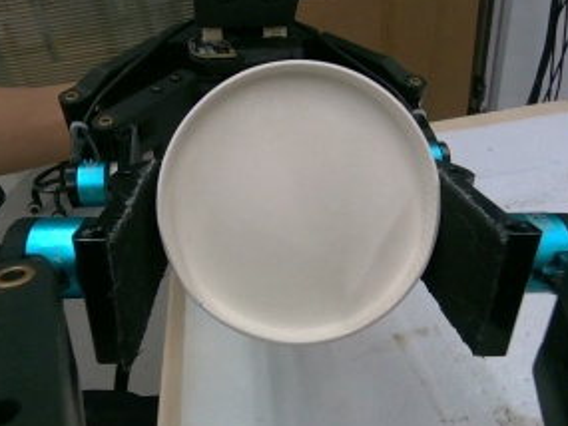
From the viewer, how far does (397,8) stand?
199.5 centimetres

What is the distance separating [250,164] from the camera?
0.089 m

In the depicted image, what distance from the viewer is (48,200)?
2.141 meters

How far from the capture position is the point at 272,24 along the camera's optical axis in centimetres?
18.7

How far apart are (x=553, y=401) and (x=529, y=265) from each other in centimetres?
2.2

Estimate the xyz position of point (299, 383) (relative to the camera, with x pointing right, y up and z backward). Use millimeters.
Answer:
(9, -103, -262)

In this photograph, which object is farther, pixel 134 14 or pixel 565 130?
pixel 134 14

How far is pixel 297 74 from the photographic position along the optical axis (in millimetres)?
87

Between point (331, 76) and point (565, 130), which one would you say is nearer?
point (331, 76)

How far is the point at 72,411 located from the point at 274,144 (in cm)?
5.9

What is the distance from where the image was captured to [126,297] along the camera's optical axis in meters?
0.078

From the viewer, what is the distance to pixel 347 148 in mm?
89

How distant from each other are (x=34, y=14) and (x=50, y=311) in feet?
8.556

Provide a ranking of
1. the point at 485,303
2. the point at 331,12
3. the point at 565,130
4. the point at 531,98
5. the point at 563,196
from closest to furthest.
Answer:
the point at 485,303 → the point at 563,196 → the point at 565,130 → the point at 531,98 → the point at 331,12

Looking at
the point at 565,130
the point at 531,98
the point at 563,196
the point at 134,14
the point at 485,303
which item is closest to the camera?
the point at 485,303

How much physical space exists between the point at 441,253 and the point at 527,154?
0.474 metres

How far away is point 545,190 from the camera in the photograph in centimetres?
42.8

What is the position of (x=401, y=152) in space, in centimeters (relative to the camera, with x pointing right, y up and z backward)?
(2.4, 1.2, -8.9)

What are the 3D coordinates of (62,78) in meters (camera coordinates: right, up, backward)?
(-1.212, 0.737, -2.284)

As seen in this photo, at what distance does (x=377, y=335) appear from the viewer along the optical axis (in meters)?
0.289

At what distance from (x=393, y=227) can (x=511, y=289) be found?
0.077 feet

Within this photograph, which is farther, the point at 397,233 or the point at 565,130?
the point at 565,130

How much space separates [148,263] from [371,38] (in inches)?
85.56
